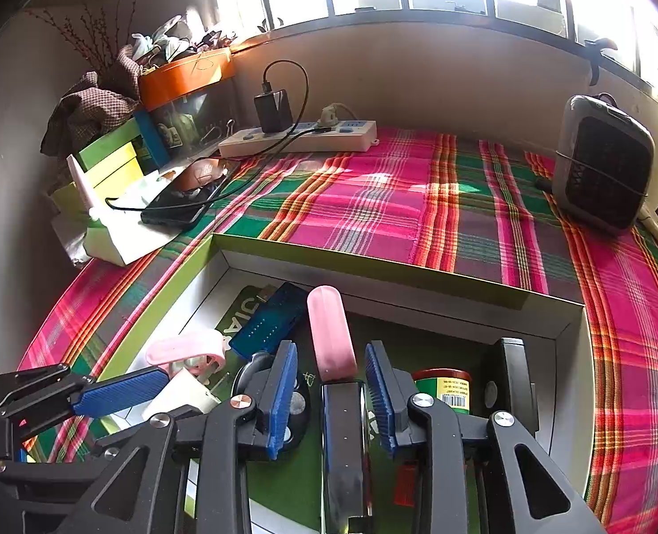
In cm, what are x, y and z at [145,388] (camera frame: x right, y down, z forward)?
(-9.7, 6.3, 11.0)

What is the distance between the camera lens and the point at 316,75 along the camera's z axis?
1.404ft

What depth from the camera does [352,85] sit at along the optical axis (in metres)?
0.414

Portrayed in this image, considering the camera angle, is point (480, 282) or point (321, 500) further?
point (480, 282)

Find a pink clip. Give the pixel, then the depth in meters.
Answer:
(331, 332), 0.126 meters

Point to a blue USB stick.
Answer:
[268, 326]

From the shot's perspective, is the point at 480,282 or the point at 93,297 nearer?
the point at 480,282

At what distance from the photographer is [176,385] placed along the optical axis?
0.116 m

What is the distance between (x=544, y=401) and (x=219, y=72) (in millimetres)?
677

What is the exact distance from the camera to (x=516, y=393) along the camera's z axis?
0.276 feet

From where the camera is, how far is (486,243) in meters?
0.189

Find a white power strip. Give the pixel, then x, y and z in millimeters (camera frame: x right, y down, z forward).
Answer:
[345, 140], at (22, -168, 334)

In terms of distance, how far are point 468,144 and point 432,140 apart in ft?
0.183

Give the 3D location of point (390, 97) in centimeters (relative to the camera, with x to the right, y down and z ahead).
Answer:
(10.5, -29.4, 39.8)

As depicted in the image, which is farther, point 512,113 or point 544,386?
point 512,113

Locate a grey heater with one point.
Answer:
[604,160]

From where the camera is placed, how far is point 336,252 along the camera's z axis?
149 mm

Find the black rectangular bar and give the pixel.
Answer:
[345,458]

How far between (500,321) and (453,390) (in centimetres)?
6.0

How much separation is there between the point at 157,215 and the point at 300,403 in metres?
0.257

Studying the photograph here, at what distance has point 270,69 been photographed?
451mm

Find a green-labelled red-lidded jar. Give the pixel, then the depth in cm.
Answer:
(446,388), 9.0 cm

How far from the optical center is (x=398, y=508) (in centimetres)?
8.1
